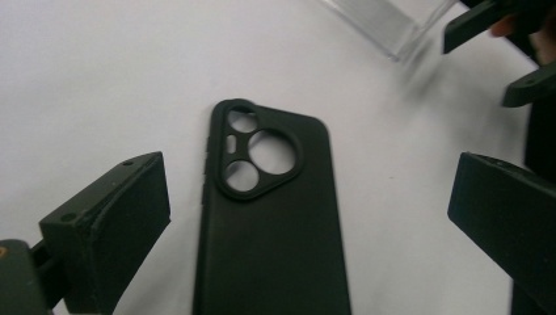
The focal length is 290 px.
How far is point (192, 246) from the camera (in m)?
0.137
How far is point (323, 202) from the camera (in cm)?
16.2
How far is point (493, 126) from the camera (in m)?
0.290
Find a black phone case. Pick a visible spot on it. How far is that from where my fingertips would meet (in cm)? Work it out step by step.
Where the fingertips would meet: pixel (303, 162), depth ≈ 11.2 cm
Black phone case: pixel (270, 265), depth ≈ 13.6 cm
Forward = object depth - fingertip depth = 13.6 - 11.2 = 2.4 cm
Right of the fingertips ≈ -1.3 cm
Down from the fingertips ≈ 5.0 cm
Total distance = sqrt(forward^2 + right^2 + down^2) = sqrt(2.4^2 + (-1.3)^2 + 5.0^2) = 5.7 cm
